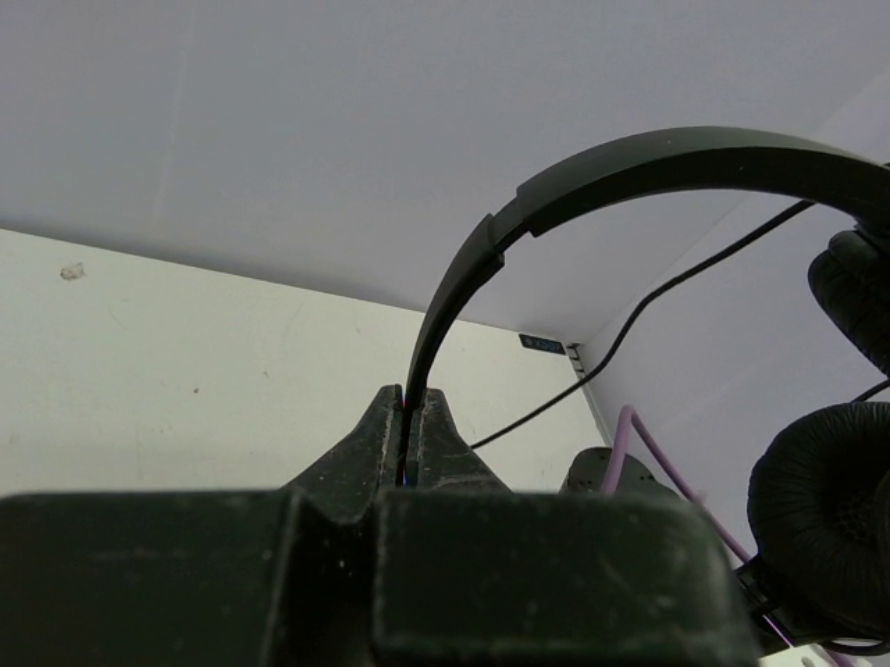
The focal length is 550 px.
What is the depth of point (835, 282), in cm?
12.5
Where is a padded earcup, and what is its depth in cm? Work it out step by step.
Pixel: (816, 478)
Edges: (819, 412), (819, 610)
Size in pixels = 610 - 412 = 198 px
Physical size ≈ 6.0 cm
Distance from the camera = focal length × physical size / size in pixels = 550 × 6.0 / 198 = 16.7 cm
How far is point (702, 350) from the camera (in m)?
0.90
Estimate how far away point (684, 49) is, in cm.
66.0
